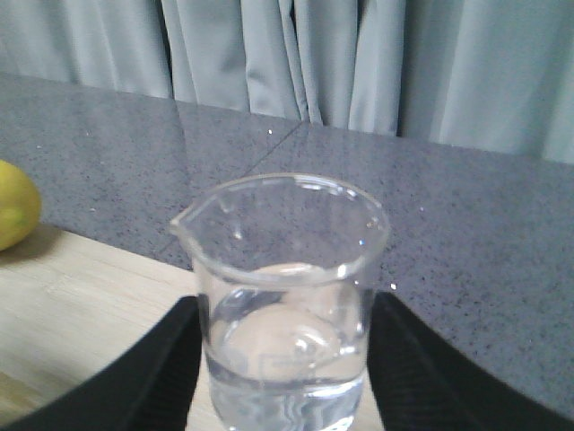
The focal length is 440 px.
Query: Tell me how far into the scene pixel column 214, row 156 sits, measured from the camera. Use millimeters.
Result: 488 millimeters.
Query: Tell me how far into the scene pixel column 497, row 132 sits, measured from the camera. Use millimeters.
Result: 486 millimeters.
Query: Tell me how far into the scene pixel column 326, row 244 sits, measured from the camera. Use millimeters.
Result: 124 millimeters.
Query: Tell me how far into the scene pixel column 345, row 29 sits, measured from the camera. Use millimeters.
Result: 505 millimeters.
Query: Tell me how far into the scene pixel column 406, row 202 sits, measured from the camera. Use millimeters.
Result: 405 millimeters.
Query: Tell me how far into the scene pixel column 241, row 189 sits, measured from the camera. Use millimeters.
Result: 119 millimeters.
